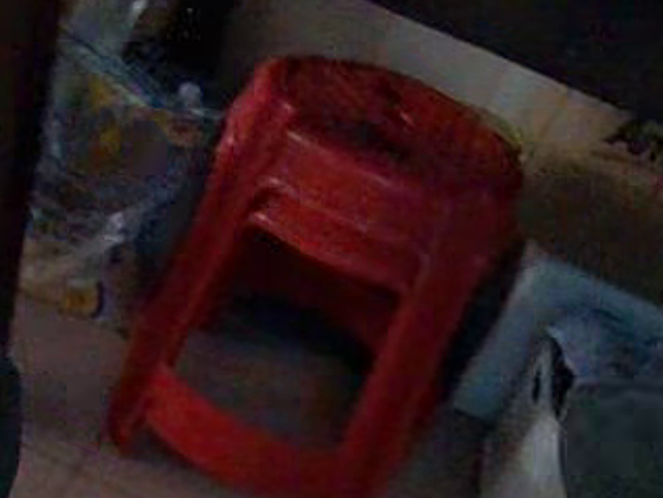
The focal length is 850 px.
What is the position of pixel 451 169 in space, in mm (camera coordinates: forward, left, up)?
(823, -109, 72)

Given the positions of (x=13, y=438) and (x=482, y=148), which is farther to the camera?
(x=482, y=148)

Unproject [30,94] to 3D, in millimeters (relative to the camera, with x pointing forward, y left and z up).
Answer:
(723, 260, 133)

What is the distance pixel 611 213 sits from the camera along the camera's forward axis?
3.586ft

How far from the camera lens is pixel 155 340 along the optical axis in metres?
0.90

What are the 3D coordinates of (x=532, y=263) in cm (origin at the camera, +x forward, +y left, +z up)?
(113.6, -25.6, -2.2)

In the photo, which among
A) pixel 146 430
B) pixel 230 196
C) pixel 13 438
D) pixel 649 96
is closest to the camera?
pixel 13 438

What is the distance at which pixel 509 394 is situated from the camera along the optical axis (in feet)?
3.98

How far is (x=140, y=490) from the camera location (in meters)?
0.93

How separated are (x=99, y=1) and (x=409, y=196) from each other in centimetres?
57.5

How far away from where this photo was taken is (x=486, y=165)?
2.811ft

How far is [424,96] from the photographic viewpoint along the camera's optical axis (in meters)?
0.95

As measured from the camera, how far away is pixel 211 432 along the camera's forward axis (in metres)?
0.87

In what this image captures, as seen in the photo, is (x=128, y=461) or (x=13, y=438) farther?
(x=128, y=461)

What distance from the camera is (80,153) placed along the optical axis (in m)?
1.00

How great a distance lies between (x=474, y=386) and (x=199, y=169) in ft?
1.66

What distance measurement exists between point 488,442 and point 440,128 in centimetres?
49.0

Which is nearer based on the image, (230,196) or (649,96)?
(649,96)

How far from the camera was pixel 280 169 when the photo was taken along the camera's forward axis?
0.79 metres

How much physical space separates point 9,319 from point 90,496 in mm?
216

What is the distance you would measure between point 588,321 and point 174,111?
56.0 cm

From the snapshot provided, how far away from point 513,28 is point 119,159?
54.6 cm

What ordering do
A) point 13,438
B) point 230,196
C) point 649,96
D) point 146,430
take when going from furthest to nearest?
point 146,430
point 230,196
point 649,96
point 13,438
